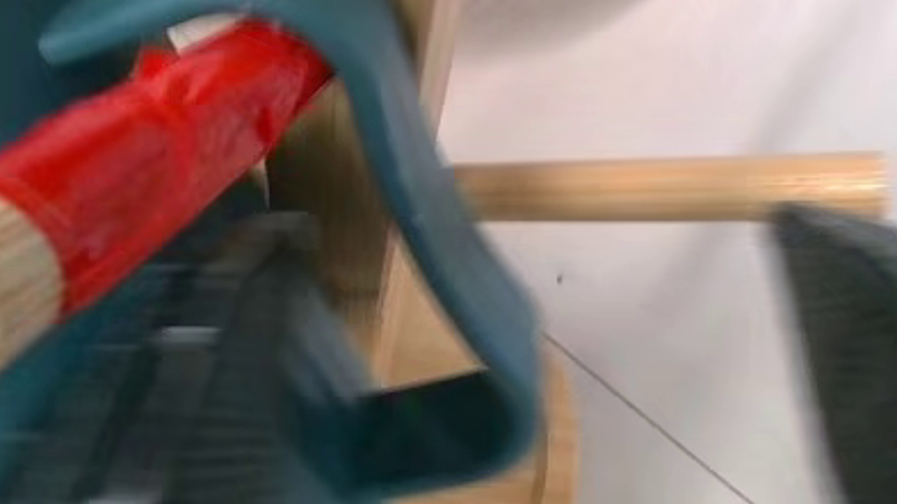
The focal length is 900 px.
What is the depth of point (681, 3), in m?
0.327
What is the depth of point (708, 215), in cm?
11.7
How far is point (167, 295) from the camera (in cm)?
7.8
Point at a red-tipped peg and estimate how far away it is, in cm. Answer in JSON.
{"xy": [158, 144], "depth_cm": 7.1}
